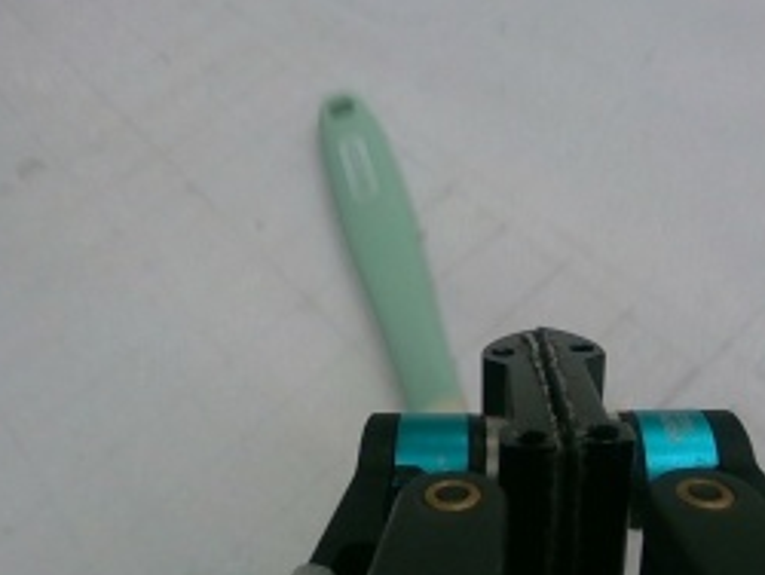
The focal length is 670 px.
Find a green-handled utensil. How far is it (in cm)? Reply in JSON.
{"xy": [371, 200], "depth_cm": 16.7}
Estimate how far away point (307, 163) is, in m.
0.180
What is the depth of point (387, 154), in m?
0.176
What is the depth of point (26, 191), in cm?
18.9
